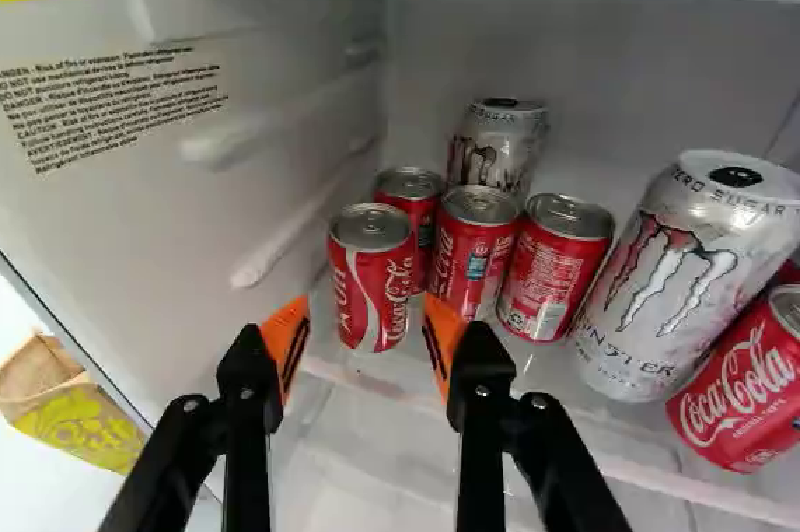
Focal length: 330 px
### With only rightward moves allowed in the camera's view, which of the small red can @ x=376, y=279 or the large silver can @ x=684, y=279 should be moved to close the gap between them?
the small red can

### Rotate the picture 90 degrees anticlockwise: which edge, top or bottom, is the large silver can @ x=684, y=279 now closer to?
top

